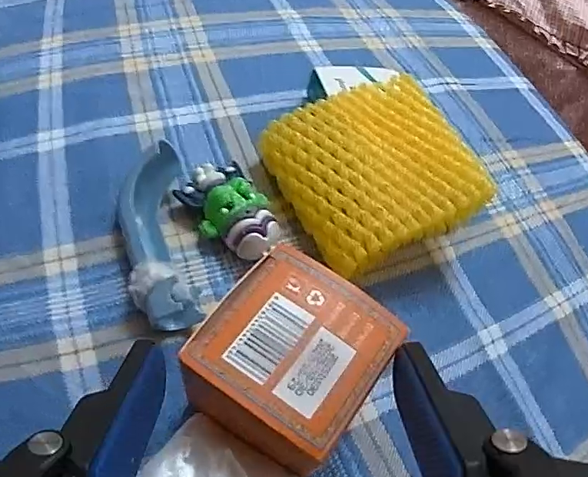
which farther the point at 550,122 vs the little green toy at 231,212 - The point at 550,122.
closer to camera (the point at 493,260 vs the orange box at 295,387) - The orange box at 295,387.
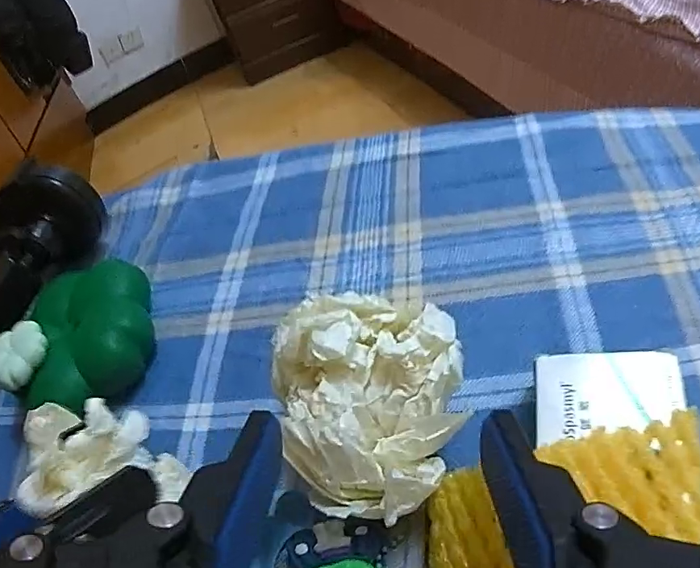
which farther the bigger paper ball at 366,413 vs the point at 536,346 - The point at 536,346.
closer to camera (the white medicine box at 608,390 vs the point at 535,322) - The white medicine box at 608,390.
